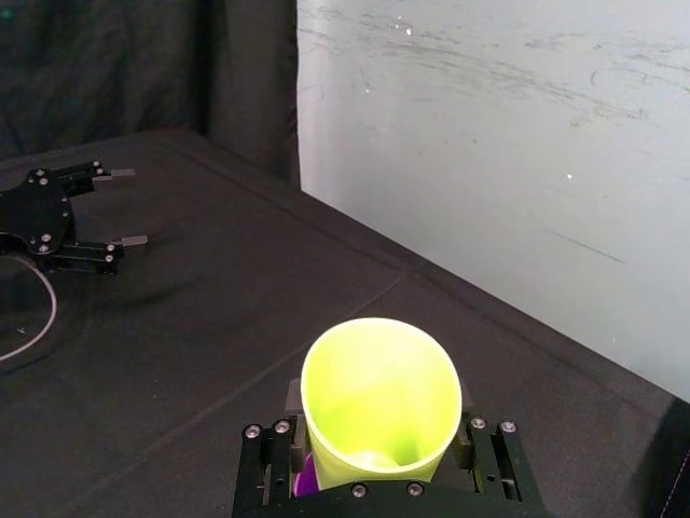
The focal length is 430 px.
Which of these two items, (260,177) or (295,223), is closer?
(295,223)

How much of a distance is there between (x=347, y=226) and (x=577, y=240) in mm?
341

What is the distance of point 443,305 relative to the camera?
0.420 metres

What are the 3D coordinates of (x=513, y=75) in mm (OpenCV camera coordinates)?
(231, -268, 591)

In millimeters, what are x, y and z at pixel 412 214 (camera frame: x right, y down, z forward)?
(124, -101, 836)

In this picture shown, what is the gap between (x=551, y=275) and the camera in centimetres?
66.4

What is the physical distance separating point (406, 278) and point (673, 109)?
36.0 centimetres

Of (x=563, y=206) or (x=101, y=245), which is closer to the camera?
(x=101, y=245)

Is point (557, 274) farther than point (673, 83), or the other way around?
point (557, 274)

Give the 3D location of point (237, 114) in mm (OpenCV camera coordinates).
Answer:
(-218, -295, 828)

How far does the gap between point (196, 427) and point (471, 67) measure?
605mm

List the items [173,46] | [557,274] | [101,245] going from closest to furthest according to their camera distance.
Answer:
[101,245], [557,274], [173,46]

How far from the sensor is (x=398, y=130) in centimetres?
77.9

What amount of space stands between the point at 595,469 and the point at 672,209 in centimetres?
37.7

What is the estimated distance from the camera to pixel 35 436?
29.1 cm

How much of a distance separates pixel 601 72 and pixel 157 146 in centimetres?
65.9

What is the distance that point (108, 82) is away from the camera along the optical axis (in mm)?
677

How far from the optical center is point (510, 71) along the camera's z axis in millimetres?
592

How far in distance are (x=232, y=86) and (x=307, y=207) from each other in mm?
393

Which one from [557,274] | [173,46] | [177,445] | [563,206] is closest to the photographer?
[177,445]

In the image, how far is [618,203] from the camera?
553 millimetres

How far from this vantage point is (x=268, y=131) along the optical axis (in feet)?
2.739

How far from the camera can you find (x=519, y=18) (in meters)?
0.558
